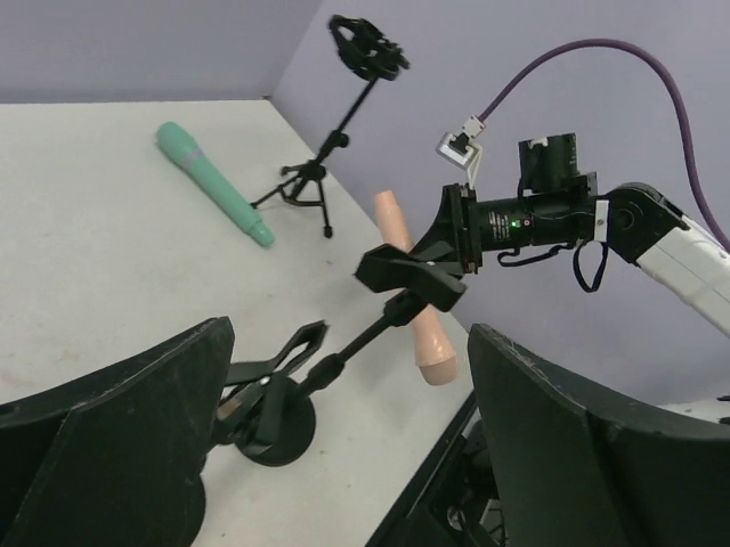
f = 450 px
what's the side-to-side gap from the fingers to the pale peach-pink microphone seen at [437, 361]
Measure in inches.
Answer:
right 3.4 in
In this image, is the small black tripod mount seen at [371, 56] less than 8.4 in from the tips of the fingers?
Answer:
no
Distance of the pale peach-pink microphone seen at [437, 361] from the lens? Measure in inches.
Answer:
20.0 in
